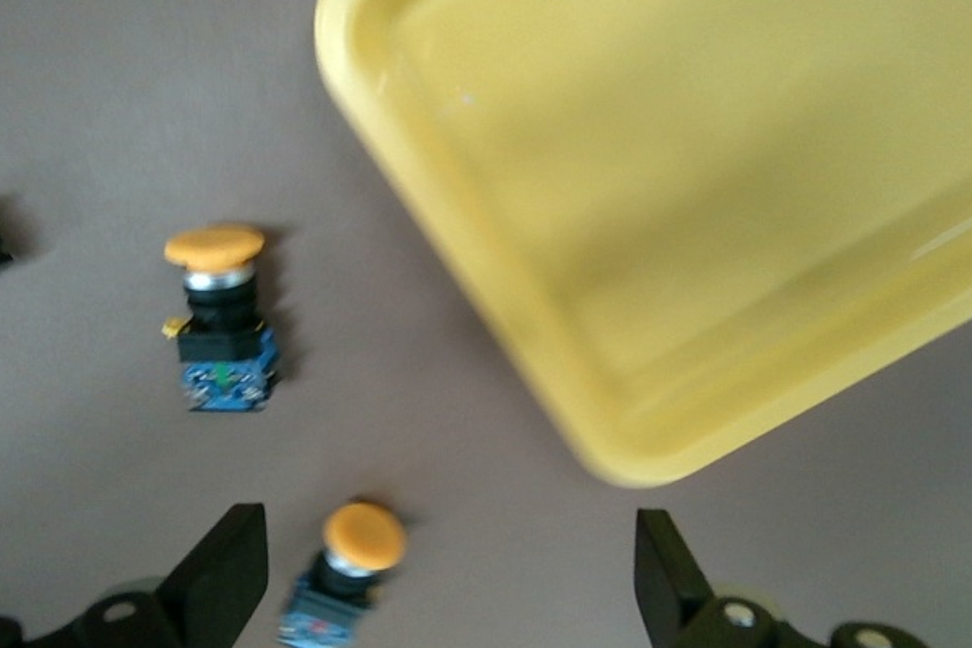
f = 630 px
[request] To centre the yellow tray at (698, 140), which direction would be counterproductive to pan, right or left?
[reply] Left.
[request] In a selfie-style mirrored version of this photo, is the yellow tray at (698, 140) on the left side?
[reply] Yes.
